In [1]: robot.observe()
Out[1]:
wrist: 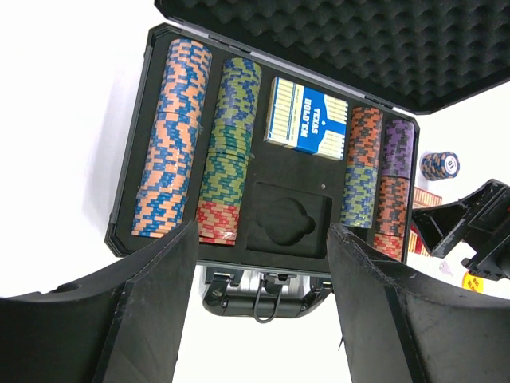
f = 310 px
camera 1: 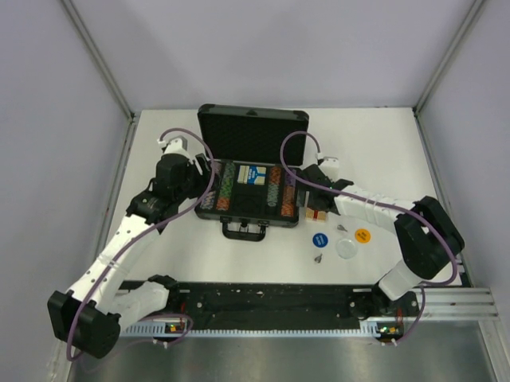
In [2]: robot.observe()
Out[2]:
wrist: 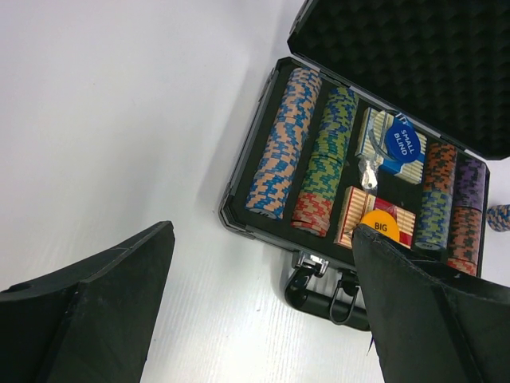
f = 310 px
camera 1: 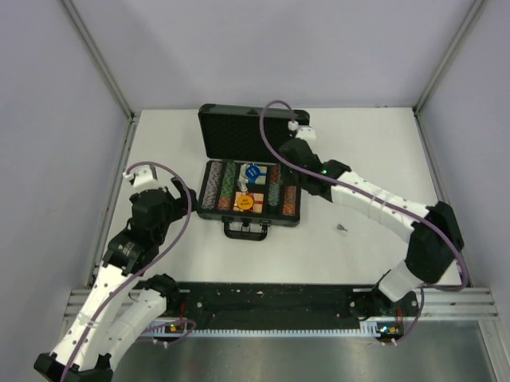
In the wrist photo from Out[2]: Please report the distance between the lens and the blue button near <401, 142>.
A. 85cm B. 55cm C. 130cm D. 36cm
D
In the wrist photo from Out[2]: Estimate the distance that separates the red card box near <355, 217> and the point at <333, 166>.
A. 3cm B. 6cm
B
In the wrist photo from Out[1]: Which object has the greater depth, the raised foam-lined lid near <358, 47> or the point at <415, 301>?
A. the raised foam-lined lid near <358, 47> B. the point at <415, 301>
A
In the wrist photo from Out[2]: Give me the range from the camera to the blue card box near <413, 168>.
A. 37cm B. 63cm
A
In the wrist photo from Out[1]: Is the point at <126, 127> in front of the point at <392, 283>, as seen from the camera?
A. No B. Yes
A
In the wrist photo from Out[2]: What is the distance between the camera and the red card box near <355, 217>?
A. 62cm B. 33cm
B
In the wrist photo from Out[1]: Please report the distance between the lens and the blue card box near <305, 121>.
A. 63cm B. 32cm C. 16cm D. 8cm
B
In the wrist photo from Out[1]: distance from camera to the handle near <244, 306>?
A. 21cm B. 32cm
B
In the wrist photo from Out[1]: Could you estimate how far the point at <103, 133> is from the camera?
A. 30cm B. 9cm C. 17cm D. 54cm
A
